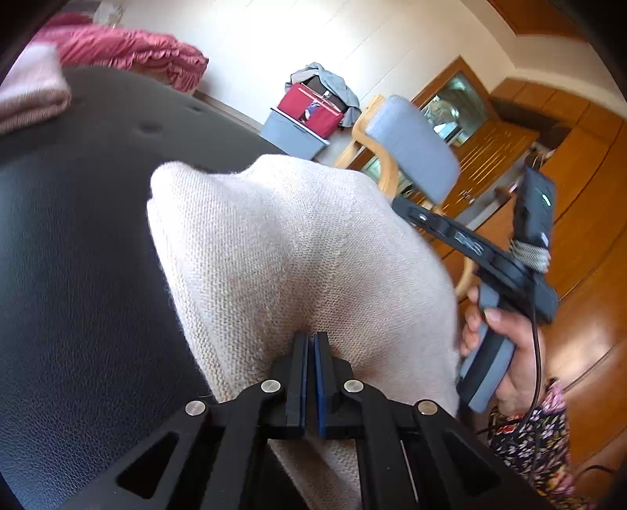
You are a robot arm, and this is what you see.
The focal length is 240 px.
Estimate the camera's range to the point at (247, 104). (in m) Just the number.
1.88
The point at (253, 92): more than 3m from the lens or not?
No
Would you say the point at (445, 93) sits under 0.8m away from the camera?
No
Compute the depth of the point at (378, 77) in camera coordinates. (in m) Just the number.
1.65
